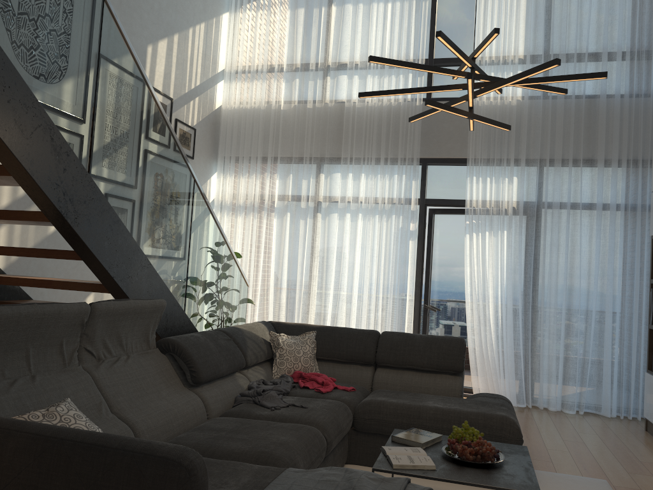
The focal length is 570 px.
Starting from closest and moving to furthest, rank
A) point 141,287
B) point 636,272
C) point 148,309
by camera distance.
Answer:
point 148,309 < point 141,287 < point 636,272

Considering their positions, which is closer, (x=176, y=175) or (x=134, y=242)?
(x=134, y=242)

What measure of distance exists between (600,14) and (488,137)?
1.58 meters

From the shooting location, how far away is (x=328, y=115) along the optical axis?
6309mm

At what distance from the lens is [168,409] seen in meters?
2.75

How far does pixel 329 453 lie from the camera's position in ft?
9.75

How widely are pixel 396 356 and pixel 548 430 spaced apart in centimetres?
159

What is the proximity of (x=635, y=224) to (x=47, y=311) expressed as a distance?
5176 mm

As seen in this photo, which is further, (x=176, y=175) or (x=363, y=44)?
(x=363, y=44)

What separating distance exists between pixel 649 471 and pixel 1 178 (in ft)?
13.9

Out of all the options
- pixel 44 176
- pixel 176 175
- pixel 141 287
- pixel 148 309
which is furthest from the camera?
pixel 176 175

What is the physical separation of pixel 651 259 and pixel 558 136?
1.45 meters

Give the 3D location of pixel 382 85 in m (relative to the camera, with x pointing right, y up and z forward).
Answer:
(0.61, 1.73, 6.14)

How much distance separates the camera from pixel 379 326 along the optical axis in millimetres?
5874

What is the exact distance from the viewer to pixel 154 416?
2627 millimetres

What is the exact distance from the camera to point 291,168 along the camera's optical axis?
6371mm

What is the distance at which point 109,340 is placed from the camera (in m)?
2.73

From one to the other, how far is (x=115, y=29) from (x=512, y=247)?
13.9 ft

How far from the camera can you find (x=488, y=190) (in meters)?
5.80

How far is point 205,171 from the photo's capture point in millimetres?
6373

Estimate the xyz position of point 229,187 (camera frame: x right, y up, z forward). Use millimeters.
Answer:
(-1094, 654, 6405)

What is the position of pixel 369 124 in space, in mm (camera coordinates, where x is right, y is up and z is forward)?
(462, 1290, 6070)

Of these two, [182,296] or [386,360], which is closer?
[182,296]
